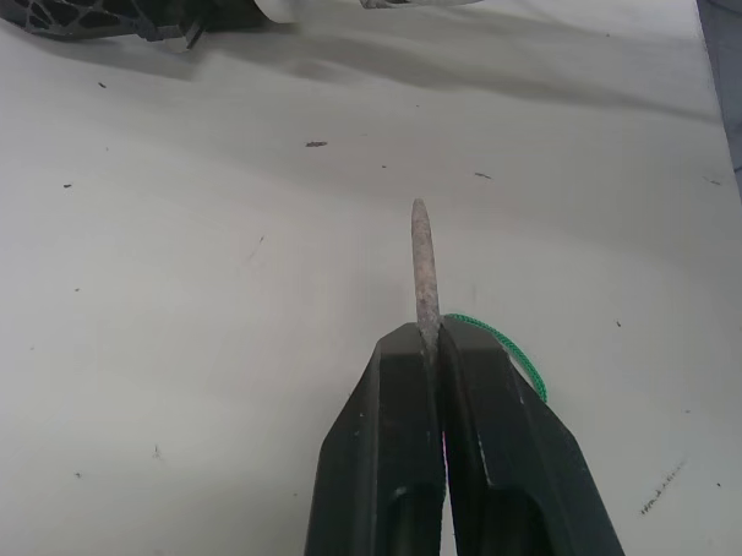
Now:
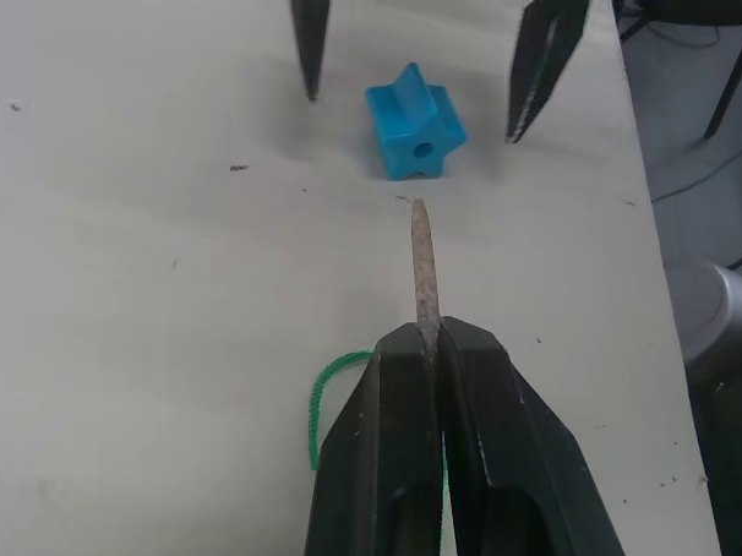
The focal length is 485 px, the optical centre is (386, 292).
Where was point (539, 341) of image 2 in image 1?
[622, 320]
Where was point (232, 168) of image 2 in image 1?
[309, 144]
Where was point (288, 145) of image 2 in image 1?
[364, 120]
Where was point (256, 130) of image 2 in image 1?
[332, 105]
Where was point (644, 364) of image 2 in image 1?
[731, 346]
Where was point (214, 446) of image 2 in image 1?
[311, 414]
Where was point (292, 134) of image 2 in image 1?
[367, 109]
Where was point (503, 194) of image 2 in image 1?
[581, 171]
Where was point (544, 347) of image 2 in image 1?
[627, 326]
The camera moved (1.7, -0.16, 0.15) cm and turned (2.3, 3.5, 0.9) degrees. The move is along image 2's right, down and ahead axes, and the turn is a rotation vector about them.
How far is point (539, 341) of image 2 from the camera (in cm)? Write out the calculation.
Same point in image 1: (622, 320)
Lens distortion: small
With the camera's turn undone = (622, 320) rotated by (-2.3, -3.5, -0.9) degrees = (588, 335)
Parallax in x = 588 - 539 = 49 px
Pixels from centre = 588 - 386 = 202 px
Depth = (focal length · move right - pixels from centre · move ahead) / parallax = (485 · 1.7 - 202 · 0.15) / 49 = (824.5 - 30.3) / 49 = 794.2 / 49 = 16.2 cm
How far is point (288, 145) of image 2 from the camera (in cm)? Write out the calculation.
Same point in image 1: (364, 120)
Lens distortion: small
With the camera's turn undone = (364, 120) rotated by (-2.3, -3.5, -0.9) degrees = (332, 141)
Parallax in x = 332 - 288 = 44 px
Pixels from centre = 332 - 386 = -54 px
Depth = (focal length · move right - pixels from centre · move ahead) / parallax = (485 · 1.7 - (-54) · 0.15) / 44 = (824.5 - (-8.1)) / 44 = 832.6 / 44 = 18.9 cm
